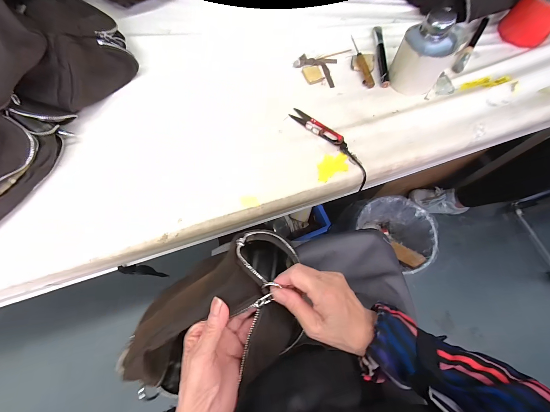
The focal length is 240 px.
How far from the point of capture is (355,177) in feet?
1.200

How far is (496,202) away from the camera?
2.568 ft

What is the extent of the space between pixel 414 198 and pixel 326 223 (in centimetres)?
35.5

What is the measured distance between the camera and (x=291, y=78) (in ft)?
1.432

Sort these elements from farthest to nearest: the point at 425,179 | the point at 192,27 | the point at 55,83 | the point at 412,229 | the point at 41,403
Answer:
1. the point at 41,403
2. the point at 425,179
3. the point at 412,229
4. the point at 192,27
5. the point at 55,83

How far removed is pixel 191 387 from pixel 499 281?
3.625ft

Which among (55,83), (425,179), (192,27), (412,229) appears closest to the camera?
(55,83)

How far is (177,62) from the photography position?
18.22 inches

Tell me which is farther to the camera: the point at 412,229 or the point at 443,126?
the point at 412,229

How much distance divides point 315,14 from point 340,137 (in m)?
0.293

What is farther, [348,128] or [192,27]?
[192,27]

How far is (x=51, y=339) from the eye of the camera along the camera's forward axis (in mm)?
1077

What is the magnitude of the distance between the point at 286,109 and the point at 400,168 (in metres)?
0.205

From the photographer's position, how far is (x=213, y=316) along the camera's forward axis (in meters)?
0.229

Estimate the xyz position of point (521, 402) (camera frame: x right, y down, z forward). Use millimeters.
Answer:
(226, 180, 223)

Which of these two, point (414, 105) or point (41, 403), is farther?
point (41, 403)

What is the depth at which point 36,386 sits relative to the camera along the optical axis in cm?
101.6

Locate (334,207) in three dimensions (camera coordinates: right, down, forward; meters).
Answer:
(0.221, 0.004, 0.907)

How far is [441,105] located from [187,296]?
0.471m

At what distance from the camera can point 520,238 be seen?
765 mm

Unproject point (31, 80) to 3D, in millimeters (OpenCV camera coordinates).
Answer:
(-343, -177, 342)

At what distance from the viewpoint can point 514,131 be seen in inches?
15.20

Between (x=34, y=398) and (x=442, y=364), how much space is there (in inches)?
60.14
